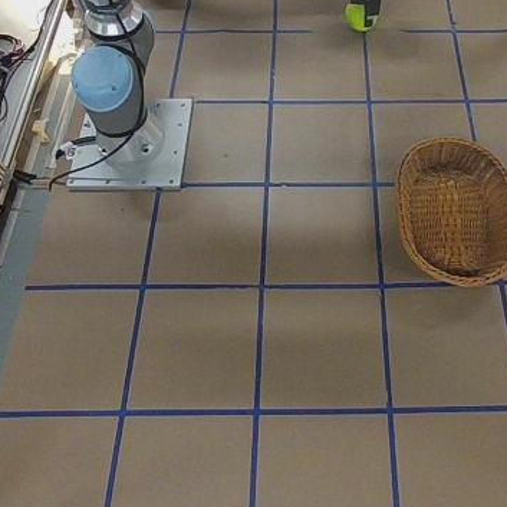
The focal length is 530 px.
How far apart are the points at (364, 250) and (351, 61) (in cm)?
54.3
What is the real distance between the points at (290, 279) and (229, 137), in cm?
39.4
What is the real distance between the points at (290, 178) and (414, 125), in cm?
32.7
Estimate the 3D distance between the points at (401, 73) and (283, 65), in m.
0.30
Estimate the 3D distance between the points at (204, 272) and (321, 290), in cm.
24.2
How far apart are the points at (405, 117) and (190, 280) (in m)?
0.63
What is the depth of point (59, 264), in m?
1.09
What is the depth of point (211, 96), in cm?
130.9
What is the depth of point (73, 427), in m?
0.93
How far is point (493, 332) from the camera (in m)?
1.01
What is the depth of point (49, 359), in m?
1.00
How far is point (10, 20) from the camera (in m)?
2.41
